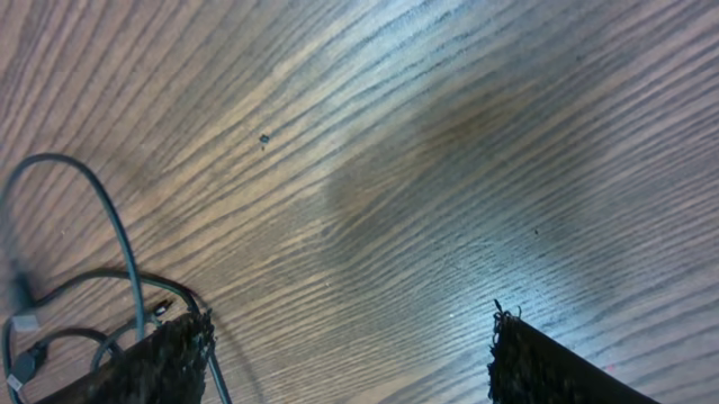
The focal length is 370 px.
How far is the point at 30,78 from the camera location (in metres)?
0.195

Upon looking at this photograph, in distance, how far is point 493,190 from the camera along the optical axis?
6.07 inches

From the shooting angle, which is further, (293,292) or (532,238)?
(293,292)

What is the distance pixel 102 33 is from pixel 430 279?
0.200 m

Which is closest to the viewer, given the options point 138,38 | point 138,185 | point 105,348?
point 138,38

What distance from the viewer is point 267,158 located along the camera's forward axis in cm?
17.5

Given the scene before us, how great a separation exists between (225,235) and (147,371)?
0.135 m

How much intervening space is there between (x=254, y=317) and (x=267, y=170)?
0.291ft

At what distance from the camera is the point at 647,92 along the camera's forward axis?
130 mm

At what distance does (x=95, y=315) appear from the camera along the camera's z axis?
0.243 metres

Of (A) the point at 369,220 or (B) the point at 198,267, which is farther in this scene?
(B) the point at 198,267

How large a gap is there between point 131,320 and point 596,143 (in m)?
0.275

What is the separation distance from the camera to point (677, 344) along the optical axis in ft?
0.509

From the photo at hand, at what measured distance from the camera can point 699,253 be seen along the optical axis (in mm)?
142

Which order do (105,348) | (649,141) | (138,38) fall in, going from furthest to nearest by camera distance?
1. (105,348)
2. (138,38)
3. (649,141)

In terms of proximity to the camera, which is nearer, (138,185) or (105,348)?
(138,185)

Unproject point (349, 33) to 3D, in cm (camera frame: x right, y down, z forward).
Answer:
(-0.4, -6.9, 14.9)

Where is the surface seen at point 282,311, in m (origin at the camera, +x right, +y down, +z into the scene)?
(-0.042, 0.060, 0.202)

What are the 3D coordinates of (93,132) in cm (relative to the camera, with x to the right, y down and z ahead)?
(-14.5, -3.8, 19.6)

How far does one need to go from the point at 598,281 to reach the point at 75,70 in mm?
272

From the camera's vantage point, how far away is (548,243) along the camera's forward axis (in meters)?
0.155

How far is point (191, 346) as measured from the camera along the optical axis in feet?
0.270

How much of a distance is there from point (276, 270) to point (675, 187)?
178 mm
